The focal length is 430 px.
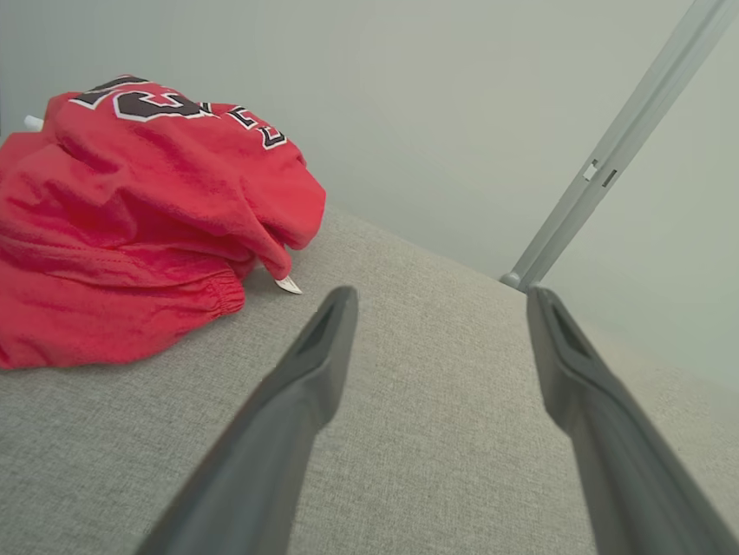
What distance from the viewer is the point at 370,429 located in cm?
24.4

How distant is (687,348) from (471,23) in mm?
737

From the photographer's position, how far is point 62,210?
0.708ft

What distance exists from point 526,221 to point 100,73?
2.296ft

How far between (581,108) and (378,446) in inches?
22.75

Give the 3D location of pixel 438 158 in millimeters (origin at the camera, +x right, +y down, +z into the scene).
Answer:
(110, -189, 662)

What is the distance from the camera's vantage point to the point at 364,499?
0.696 feet

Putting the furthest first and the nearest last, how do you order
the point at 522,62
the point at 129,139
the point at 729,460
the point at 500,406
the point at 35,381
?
1. the point at 522,62
2. the point at 729,460
3. the point at 500,406
4. the point at 129,139
5. the point at 35,381

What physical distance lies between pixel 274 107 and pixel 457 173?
29.9 cm

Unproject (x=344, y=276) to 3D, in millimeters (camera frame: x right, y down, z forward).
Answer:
(-19, -1, 347)

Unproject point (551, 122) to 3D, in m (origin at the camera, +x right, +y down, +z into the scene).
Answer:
(0.272, -0.233, 0.603)

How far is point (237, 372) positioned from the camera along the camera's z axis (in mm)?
243

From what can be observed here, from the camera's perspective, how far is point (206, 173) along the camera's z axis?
0.782ft

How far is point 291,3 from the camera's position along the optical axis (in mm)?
584

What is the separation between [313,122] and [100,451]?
1.877 feet

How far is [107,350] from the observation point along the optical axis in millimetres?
212

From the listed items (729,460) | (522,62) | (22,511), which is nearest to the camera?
(22,511)

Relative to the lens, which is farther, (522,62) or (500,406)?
(522,62)

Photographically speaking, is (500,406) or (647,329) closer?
(500,406)

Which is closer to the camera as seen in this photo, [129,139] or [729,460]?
[129,139]

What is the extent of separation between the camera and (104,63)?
666 millimetres

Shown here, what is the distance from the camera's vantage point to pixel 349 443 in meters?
0.233

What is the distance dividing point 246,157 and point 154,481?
0.199 metres
